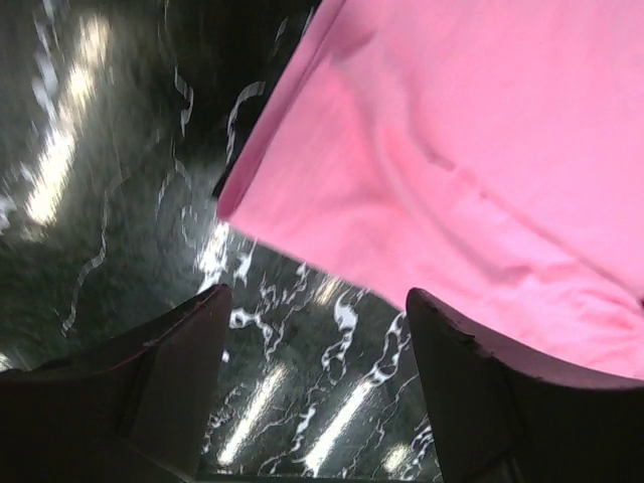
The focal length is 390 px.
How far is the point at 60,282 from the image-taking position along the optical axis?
204 mm

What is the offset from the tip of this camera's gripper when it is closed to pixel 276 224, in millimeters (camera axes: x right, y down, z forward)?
(-24, -30, 66)

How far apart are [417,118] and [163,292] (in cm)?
17.5

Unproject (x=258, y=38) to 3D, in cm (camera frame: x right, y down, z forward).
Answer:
(-3.0, -9.4, 17.8)

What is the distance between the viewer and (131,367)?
7.3 cm

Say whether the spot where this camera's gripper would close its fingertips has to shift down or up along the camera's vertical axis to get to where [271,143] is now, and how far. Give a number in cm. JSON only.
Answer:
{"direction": "up", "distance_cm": 7.2}

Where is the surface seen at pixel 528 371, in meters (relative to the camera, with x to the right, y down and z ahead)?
(0.037, 0.023, 0.071)

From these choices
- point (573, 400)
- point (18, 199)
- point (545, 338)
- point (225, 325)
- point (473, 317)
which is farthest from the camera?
point (545, 338)

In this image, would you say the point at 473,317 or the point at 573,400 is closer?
the point at 573,400

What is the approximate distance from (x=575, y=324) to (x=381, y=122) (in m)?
0.295

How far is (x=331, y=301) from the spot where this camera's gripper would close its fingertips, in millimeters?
120

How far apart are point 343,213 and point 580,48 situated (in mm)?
172

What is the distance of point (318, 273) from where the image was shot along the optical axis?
252mm

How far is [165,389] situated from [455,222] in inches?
8.69

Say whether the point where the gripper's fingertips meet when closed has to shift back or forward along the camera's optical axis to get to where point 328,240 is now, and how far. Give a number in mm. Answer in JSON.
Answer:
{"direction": "forward", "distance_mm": 79}

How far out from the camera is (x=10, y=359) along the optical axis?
0.710 feet

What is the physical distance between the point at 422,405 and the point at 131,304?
271 mm

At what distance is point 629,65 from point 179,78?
0.893 ft

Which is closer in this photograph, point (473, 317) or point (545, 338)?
point (473, 317)

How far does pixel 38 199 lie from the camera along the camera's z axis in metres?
0.182

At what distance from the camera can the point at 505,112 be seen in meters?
0.235

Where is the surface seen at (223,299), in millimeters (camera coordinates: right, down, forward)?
(-36, 20, 142)

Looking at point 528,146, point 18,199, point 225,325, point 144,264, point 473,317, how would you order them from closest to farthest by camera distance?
1. point 225,325
2. point 18,199
3. point 144,264
4. point 528,146
5. point 473,317

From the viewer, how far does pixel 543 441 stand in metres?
0.061

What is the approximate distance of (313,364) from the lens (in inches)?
11.51

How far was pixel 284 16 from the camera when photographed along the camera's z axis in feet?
0.582
